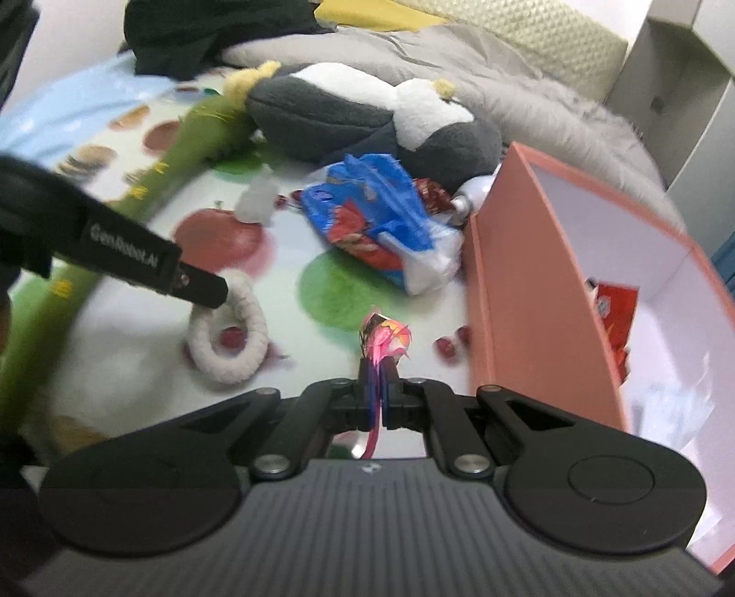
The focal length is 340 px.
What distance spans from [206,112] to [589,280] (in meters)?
0.43

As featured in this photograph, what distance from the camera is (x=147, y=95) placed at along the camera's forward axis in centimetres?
43.2

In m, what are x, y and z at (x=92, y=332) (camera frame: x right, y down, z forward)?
(-0.203, 0.034, 0.183)

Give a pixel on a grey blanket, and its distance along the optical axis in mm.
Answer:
[528, 106], 541 mm

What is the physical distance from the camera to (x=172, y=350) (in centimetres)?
19.6

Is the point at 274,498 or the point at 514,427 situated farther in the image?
the point at 514,427

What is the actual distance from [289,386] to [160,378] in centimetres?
8.6

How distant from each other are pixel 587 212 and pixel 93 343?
454mm

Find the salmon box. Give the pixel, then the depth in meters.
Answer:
(515, 276), 0.218 meters

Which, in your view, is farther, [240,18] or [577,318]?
[240,18]

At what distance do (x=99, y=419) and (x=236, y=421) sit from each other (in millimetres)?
169

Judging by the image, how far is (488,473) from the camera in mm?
53

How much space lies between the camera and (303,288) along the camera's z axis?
0.850 ft

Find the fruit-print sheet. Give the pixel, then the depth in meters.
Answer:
(138,368), 0.181 meters

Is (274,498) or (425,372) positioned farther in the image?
(425,372)

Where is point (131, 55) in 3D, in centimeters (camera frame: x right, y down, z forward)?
(-65.9, -62.4, 58.6)

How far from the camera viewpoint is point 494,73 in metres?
0.74

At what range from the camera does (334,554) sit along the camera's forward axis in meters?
0.04

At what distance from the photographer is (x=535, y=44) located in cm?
132.0

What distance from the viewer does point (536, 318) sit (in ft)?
0.58
